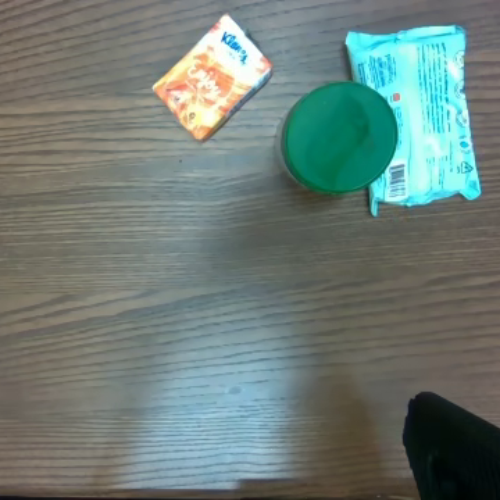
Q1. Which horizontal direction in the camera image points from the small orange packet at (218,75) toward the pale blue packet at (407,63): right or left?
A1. Right.

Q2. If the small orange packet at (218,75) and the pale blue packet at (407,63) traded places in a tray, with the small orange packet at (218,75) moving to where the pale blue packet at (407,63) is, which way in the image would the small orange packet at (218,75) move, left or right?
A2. Right.

